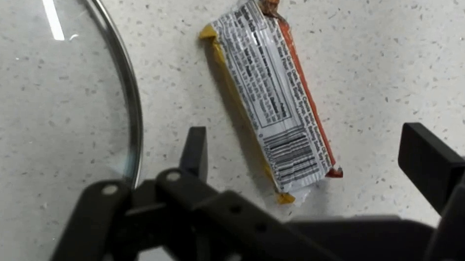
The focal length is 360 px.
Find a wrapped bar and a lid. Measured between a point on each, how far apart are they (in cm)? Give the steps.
Wrapped bar: at (272, 98), depth: about 19.4 cm
Lid: at (25, 98), depth: about 21.0 cm
Difference in the image plane: about 14.2 cm
Depth difference = 21.0 - 19.4 = 1.6 cm
Straight-line distance = sqrt(difference in the image plane^2 + depth difference^2) = sqrt(14.2^2 + 1.6^2) = 14.3 cm
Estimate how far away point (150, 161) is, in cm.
22.6
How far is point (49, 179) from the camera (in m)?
0.224
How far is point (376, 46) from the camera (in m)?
0.217
